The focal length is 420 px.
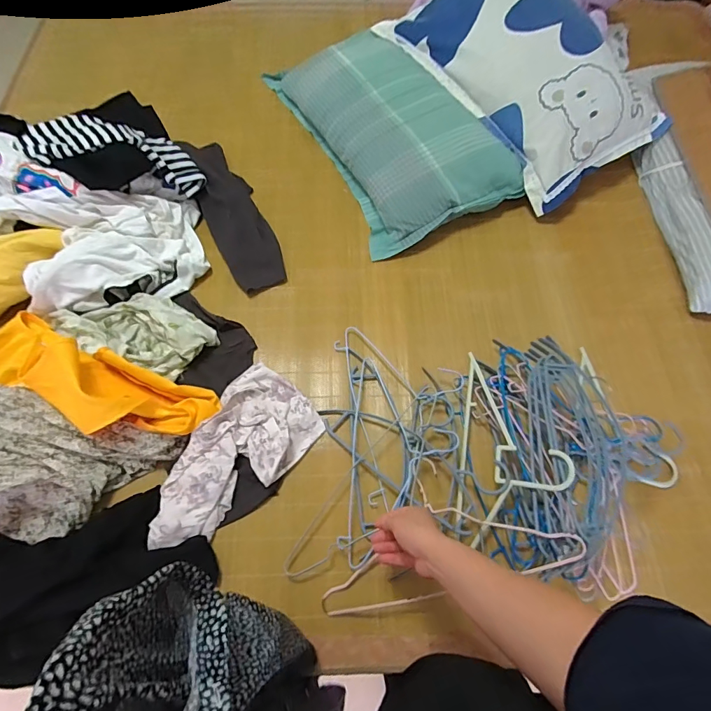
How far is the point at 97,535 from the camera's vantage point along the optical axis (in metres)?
0.656

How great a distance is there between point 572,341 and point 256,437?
65.7 centimetres

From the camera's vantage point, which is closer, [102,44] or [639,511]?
[639,511]

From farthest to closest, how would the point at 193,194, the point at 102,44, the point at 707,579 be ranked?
the point at 102,44
the point at 193,194
the point at 707,579

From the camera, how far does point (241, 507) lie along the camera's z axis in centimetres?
72.5

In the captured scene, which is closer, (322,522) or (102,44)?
(322,522)

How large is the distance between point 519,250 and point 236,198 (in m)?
0.652

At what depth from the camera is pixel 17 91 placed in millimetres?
1074

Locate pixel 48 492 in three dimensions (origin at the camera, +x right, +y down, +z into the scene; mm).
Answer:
(-502, 224, 687)

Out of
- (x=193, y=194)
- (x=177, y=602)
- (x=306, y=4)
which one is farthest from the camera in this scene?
(x=306, y=4)

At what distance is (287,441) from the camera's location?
0.738m

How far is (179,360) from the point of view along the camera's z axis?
2.677 ft

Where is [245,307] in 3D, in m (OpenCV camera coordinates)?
(-0.231, -0.101, 0.882)

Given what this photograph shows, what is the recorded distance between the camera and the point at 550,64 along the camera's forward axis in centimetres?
92.0

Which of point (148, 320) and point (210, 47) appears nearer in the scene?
point (148, 320)

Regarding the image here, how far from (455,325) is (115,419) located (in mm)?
662

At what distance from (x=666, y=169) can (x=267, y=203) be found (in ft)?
3.150

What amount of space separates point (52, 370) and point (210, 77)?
96.7 cm

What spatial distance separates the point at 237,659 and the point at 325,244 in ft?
2.564

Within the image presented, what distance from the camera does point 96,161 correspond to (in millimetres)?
823

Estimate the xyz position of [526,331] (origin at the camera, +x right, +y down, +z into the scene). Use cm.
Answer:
(35.9, -5.1, 88.1)

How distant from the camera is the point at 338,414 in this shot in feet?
2.605

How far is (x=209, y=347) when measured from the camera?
83.8 centimetres
